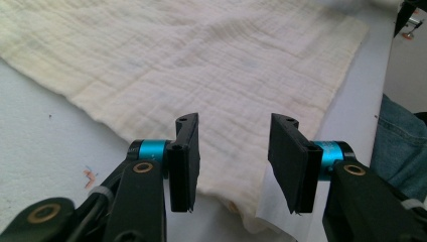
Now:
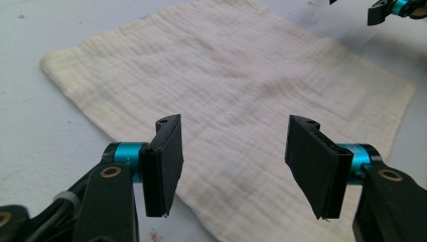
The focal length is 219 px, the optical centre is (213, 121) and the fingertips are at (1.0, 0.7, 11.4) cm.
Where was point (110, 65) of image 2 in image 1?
[41, 17]
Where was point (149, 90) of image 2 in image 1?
[87, 39]
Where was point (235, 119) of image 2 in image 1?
[180, 61]
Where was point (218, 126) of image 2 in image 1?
[162, 68]
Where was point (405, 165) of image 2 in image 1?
[358, 98]
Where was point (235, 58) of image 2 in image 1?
[183, 8]
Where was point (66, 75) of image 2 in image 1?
out of view
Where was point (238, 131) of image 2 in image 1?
[184, 72]
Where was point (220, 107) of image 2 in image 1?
[165, 51]
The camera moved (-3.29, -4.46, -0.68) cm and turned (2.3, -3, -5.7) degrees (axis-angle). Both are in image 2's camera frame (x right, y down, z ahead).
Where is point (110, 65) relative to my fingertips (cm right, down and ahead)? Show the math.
Match in image 1: (41, 17)
Lens distortion: small
Without the rotation = (41, 17) rotated by (-2.3, 3, 5.7) degrees = (72, 16)
Disparity in y = 16 - 65 = -49 px
Pixels from centre = 16 - 121 = -105 px
Depth = (focal length * move down - pixels from centre * move ahead) / disparity = (219 * (-4.46) - (-105) * (-0.68)) / (-49) = (-976.74 - 71.4) / (-49) = -1048.14 / (-49) = 21.4 cm
Right of the camera = (x - centre x) * depth / focal length = (110 - 213) * 21.4 / 219 = -10.1 cm
Down from the camera = (y - centre y) * depth / focal length = (65 - 121) * 21.4 / 219 = -5.5 cm
From the fingertips = (right, down, depth) - fingertips = (-10.1, -5.5, 21.4) - (1.0, 0.7, 11.4) = (-11.1, -6.2, 10.0) cm
Would closing now pinch that exact spot? no
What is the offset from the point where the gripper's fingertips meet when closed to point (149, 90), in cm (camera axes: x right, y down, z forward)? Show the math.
Match in image 1: (87, 39)
Lens distortion: small
Without the rotation = (87, 39) rotated by (-2.3, 3, 5.7) degrees = (111, 40)
Disparity in y = 40 - 90 = -50 px
Pixels from centre = 40 - 121 = -81 px
Depth = (focal length * move down - pixels from centre * move ahead) / disparity = (219 * (-4.46) - (-81) * (-0.68)) / (-50) = (-976.74 - 55.08) / (-50) = -1031.82 / (-50) = 20.6 cm
Right of the camera = (x - centre x) * depth / focal length = (149 - 213) * 20.6 / 219 = -6.0 cm
Down from the camera = (y - centre y) * depth / focal length = (90 - 121) * 20.6 / 219 = -2.9 cm
From the fingertips = (right, down, depth) - fingertips = (-6.0, -2.9, 20.6) - (1.0, 0.7, 11.4) = (-7.0, -3.6, 9.2) cm
Would closing now pinch that exact spot? no
